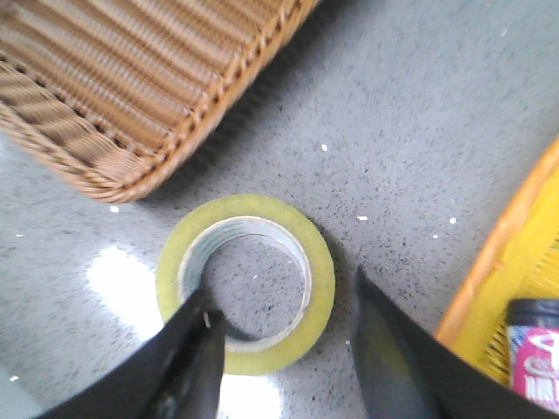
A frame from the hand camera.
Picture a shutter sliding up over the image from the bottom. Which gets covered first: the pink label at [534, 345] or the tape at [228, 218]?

the pink label

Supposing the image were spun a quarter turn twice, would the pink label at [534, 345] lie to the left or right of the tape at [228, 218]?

left

